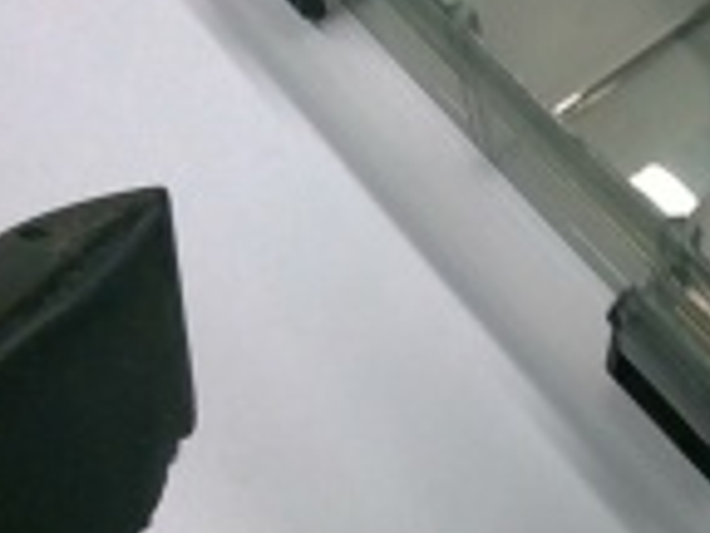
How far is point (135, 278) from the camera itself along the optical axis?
8.6cm

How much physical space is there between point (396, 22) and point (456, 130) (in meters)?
0.02

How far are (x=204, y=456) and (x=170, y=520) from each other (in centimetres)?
1.0

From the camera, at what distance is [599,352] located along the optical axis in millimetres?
172

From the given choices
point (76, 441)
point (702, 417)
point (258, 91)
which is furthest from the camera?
point (258, 91)

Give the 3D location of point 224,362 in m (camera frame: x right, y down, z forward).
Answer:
(-0.020, 0.015, 0.186)

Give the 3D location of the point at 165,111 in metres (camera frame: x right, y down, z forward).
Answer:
(-0.034, -0.030, 0.213)

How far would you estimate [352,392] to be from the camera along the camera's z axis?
0.18 metres

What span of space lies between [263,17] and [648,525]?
124 millimetres

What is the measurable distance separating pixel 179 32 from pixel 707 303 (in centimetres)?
13.0

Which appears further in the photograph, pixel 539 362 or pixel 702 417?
pixel 539 362

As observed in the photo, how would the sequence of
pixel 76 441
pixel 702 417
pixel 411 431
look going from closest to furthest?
pixel 76 441
pixel 702 417
pixel 411 431

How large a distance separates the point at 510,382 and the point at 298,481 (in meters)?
0.04

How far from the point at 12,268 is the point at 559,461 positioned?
0.346 ft

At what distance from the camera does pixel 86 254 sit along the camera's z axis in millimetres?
82

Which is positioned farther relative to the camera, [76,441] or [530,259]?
[530,259]

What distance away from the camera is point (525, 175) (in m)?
0.17

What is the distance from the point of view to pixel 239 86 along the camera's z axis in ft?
0.70

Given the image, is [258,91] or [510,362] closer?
[510,362]

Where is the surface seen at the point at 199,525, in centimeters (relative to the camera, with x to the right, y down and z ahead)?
(-2.2, 3.8, 17.4)

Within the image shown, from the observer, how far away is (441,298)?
7.20 inches

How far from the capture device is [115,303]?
83 millimetres

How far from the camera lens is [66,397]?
0.08 metres
